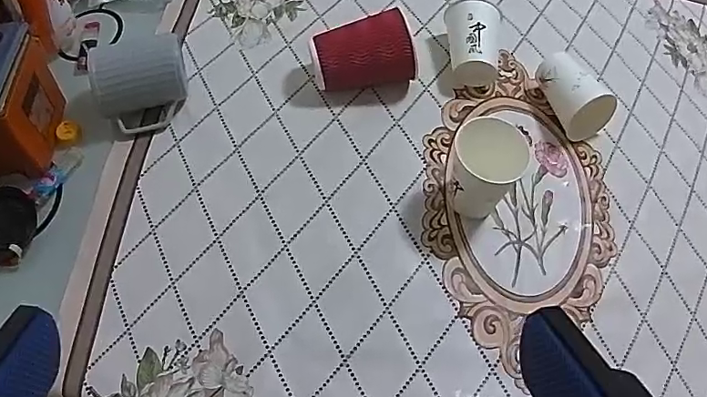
### Tell me the width of the red cup near x=371, y=52 in the real world. (in cm)
7.2 centimeters.

### What is the maximum extent of the red cup near x=371, y=52, in cm?
11.1 centimeters.

### Which is nearer to us in this shot, the grey mug or the plain white cup near x=492, y=150?
The plain white cup.

